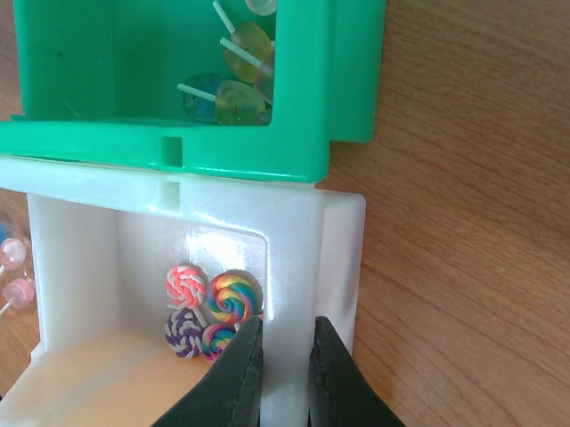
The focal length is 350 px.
(1) Which has the larger depth value, the point at x=259, y=149 or the point at x=6, y=195?
Solution: the point at x=6, y=195
(2) Which has the larger depth value, the point at x=541, y=123 or the point at x=253, y=204?
Solution: the point at x=541, y=123
(3) Which has the larger depth value, the point at x=93, y=358 or the point at x=521, y=184?
Solution: the point at x=93, y=358
(4) How long would a straight line from the point at x=541, y=123 to the point at x=232, y=269 be, in cm? Roughly is fine.
Solution: approx. 13 cm
(5) Q: distance between the point at x=259, y=149 and the point at x=6, y=195, in cm? Roughly is fine.
Solution: approx. 29 cm
(6) Give me the range from the camera to the point at x=232, y=269. (in cm) Roughly is fine.
Solution: approx. 17 cm
